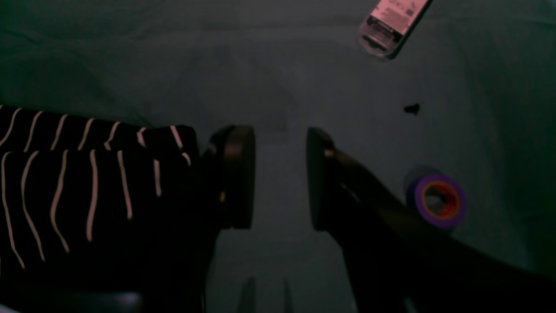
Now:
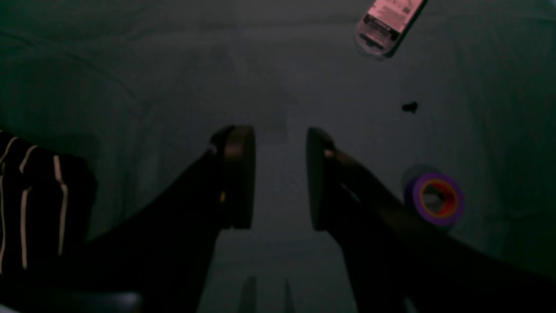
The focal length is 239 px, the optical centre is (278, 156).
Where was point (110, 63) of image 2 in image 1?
[113, 62]
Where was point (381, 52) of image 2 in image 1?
[384, 53]
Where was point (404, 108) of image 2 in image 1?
[406, 109]
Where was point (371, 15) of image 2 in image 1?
[374, 17]
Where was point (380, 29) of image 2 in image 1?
[383, 31]
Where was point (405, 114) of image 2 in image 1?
[407, 116]
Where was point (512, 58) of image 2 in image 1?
[514, 61]
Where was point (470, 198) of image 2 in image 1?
[472, 201]
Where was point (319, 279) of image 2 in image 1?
[320, 280]
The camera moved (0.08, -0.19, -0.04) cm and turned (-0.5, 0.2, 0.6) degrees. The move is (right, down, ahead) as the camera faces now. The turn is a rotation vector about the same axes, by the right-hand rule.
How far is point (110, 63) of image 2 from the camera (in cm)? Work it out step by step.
Match in image 1: (113, 62)
Lens distortion: small
With the camera's turn undone = (113, 62) rotated by (0.5, -0.2, -0.6) degrees = (110, 61)
Shift in y = 61 - 63 = -2 px, too small to triangulate
Estimated depth ≈ 24.8 cm
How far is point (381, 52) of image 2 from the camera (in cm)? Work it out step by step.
Match in image 1: (384, 53)
Lens distortion: small
With the camera's turn undone = (384, 53) rotated by (0.5, -0.2, -0.6) degrees = (382, 50)
Shift in y = 50 - 52 = -2 px, too small to triangulate
Estimated depth ≈ 28.0 cm
